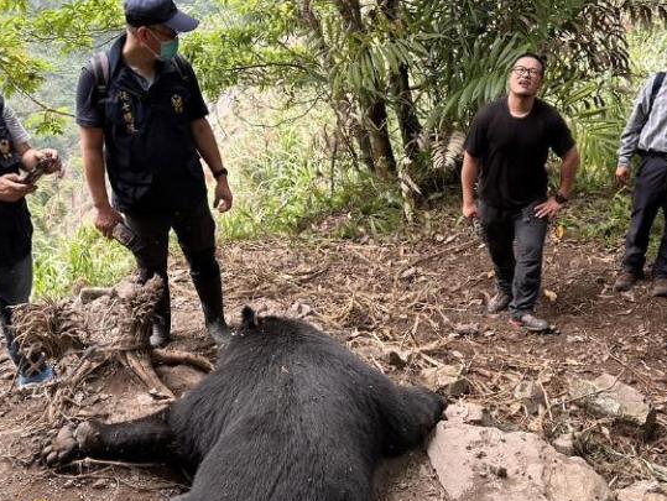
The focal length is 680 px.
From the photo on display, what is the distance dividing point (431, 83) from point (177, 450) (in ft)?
15.4

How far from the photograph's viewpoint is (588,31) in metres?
6.24

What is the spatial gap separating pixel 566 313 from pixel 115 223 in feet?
11.3

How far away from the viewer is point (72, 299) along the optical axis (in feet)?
17.0

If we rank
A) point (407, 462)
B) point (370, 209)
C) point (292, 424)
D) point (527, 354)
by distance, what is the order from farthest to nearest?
point (370, 209)
point (527, 354)
point (407, 462)
point (292, 424)

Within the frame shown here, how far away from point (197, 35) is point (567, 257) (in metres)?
4.36

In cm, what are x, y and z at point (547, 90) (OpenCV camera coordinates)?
(195, -144, 626)

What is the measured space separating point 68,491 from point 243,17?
5.83 meters

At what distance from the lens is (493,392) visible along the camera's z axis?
13.7 feet

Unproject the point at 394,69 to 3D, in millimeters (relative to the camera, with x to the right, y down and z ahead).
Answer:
(558, -1630, 6317)

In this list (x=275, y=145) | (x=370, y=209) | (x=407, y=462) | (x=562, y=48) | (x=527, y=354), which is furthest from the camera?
(x=275, y=145)

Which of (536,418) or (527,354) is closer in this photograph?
(536,418)

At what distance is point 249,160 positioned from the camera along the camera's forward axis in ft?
34.5

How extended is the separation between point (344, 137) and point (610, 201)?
2.82m

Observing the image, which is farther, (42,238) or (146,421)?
(42,238)

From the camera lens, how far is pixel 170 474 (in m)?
3.05

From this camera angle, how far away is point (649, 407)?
13.2ft

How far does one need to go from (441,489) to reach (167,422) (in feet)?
4.12

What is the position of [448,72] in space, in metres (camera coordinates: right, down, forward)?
(1.08, -1.64, 6.43)

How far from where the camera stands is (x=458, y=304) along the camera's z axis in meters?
5.53

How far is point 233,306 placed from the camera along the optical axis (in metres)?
5.47

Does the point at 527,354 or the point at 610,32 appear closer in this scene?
the point at 527,354

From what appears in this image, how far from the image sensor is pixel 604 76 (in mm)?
6398
